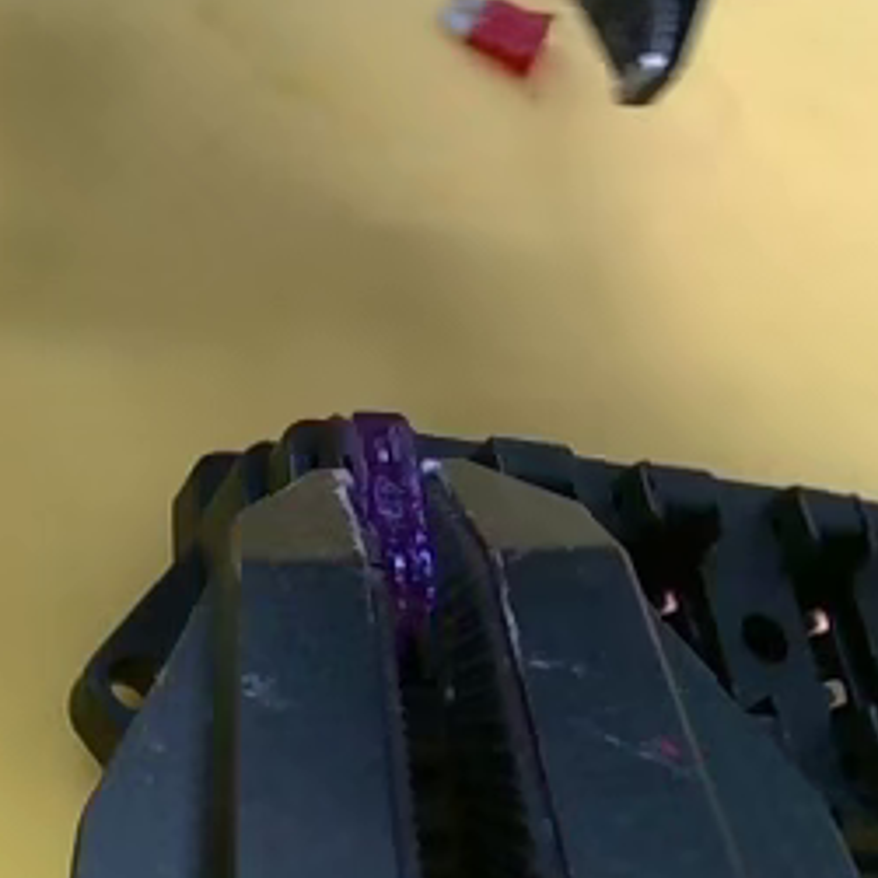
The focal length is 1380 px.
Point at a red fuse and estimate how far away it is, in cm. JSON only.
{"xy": [498, 29], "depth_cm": 22.1}
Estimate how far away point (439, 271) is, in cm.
17.6
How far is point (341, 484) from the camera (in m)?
0.095
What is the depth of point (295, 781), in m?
0.064
